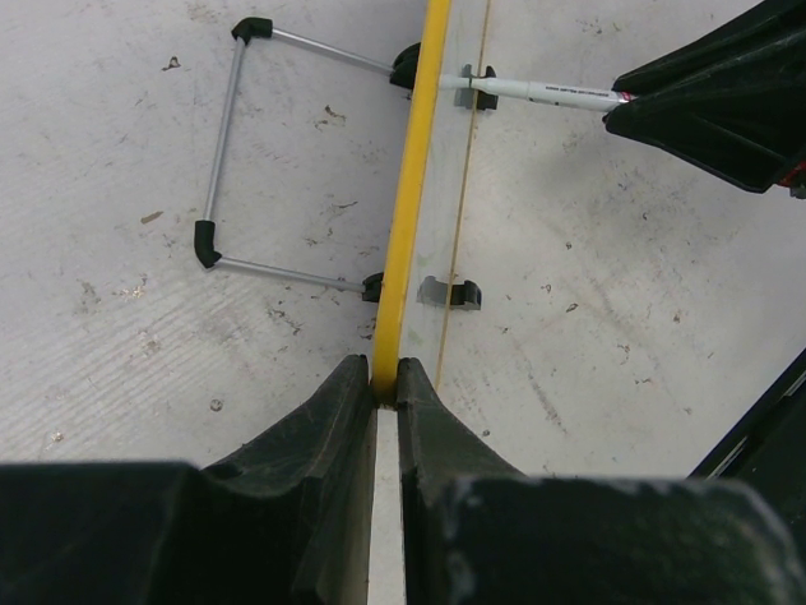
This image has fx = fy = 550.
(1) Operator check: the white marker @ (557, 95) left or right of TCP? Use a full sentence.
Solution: To reach the white marker @ (557, 95), the hand has to go right.
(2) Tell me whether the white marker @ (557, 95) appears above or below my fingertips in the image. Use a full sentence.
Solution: In the image, the white marker @ (557, 95) is above the fingertips.
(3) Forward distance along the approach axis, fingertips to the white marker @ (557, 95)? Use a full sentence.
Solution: The fingertips would draw level with the white marker @ (557, 95) after a forward move of 17.7 cm.
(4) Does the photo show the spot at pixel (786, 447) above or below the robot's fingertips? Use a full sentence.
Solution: In the photo, the spot at pixel (786, 447) is below the robot's fingertips.
